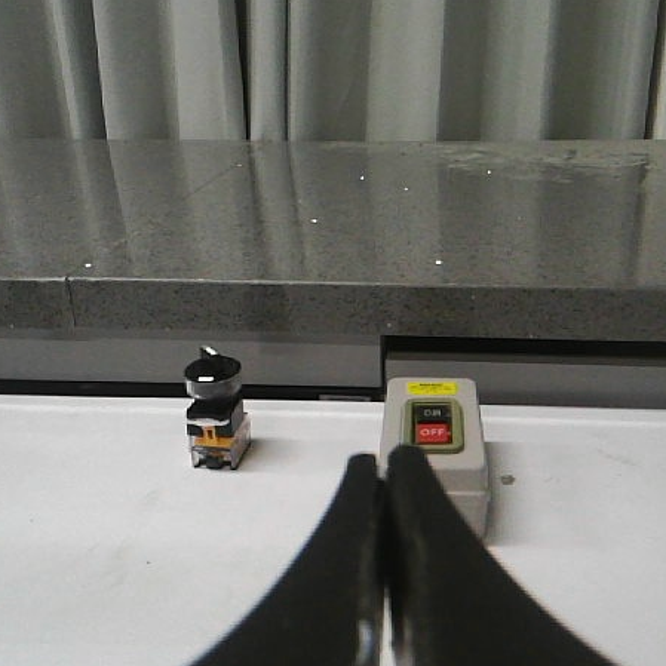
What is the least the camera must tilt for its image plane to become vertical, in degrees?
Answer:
approximately 24 deg
